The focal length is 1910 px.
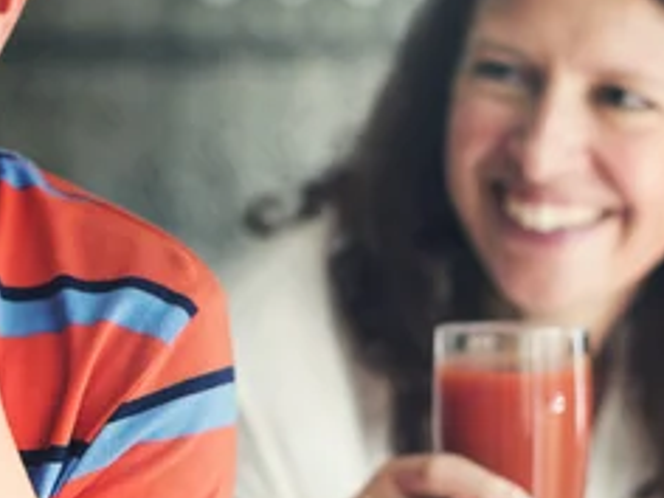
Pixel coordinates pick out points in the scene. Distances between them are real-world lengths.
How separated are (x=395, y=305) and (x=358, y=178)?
4.2 inches

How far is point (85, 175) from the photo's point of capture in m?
2.30

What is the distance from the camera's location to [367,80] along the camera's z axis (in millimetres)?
2326

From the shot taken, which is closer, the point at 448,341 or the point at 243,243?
the point at 448,341

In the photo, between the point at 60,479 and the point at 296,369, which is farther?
the point at 296,369

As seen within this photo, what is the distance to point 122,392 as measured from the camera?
0.78 meters

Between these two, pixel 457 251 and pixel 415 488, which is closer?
pixel 415 488

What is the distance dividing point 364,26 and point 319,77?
8cm

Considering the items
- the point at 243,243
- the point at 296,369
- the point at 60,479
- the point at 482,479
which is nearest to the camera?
the point at 60,479

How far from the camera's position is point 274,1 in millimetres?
2315

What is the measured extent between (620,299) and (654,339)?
3cm

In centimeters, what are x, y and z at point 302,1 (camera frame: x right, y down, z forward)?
(-4, -30, 231)

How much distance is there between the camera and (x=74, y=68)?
2.29 meters

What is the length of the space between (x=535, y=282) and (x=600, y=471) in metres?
0.14

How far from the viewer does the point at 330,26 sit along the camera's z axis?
2.32 m

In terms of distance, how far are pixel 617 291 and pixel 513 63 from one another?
0.17m

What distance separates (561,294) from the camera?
117 cm

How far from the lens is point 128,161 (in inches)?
90.4

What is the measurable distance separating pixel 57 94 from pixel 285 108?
0.28m

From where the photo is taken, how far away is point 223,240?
7.54 feet

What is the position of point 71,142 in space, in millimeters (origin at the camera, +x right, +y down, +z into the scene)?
(-313, -129, 2289)

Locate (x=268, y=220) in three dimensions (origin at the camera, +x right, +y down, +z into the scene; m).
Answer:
(-0.05, -0.02, 1.37)

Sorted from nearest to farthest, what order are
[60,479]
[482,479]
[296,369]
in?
1. [60,479]
2. [482,479]
3. [296,369]
